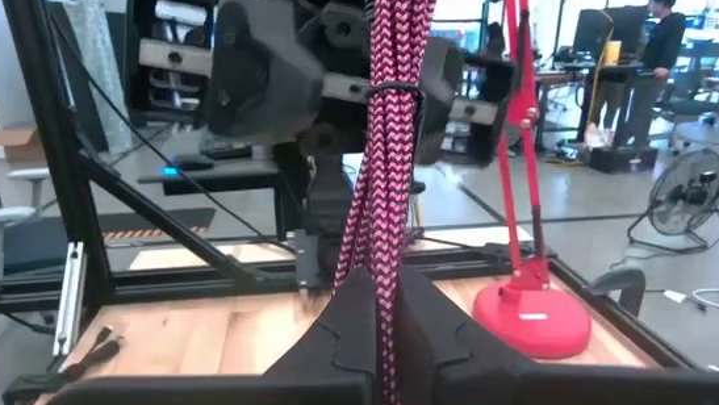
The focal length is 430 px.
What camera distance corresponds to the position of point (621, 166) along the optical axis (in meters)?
4.307

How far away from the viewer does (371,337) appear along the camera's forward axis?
69 mm

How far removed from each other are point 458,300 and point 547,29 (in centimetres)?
505.2

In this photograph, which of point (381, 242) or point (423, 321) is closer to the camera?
point (423, 321)

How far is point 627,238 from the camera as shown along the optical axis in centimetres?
289.3

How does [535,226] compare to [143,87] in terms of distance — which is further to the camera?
[535,226]

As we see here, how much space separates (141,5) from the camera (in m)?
0.175

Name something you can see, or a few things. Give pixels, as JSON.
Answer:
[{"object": "tie", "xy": [389, 92]}]

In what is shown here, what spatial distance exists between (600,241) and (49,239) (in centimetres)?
312.8

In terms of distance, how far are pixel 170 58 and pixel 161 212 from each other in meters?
0.469

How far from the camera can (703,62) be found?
4482 millimetres

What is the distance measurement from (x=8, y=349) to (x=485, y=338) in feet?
7.856

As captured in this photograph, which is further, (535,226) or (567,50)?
(567,50)

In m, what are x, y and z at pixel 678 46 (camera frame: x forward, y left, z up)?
(4.078, -2.934, 1.431)

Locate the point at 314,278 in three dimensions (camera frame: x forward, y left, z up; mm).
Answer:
(658, 70, -118)

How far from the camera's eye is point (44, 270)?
1.634 meters

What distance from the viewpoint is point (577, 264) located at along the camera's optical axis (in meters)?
2.546

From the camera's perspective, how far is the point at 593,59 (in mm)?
4351
